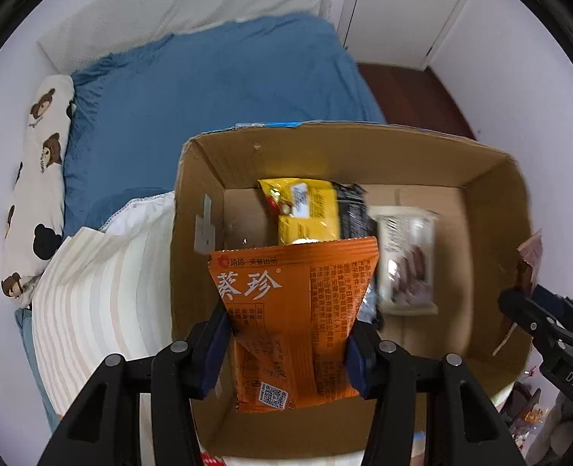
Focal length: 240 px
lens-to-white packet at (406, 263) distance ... 205 millimetres
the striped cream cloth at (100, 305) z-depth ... 191 millimetres
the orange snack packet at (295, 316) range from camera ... 88 millimetres
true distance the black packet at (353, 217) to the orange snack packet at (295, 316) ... 138 millimetres
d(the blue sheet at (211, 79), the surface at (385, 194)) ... 781 millimetres
